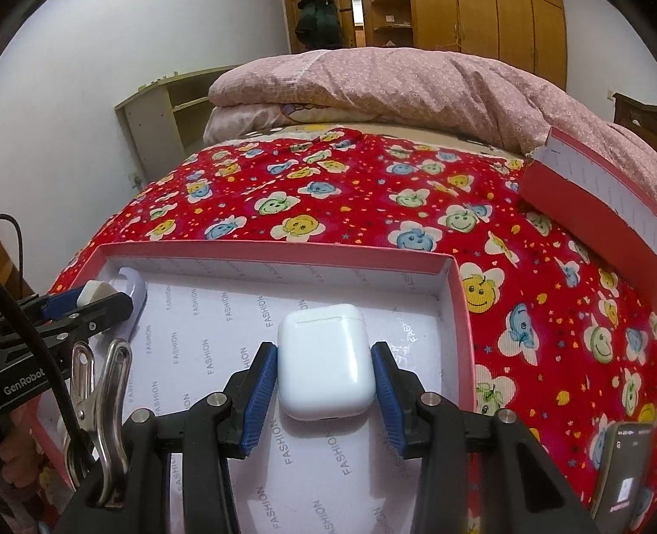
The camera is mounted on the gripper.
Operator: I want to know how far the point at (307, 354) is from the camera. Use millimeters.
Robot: 109
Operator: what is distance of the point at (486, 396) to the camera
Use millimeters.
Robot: 104
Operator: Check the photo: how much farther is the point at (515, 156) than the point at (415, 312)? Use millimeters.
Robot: 276
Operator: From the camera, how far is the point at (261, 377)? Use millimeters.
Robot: 90
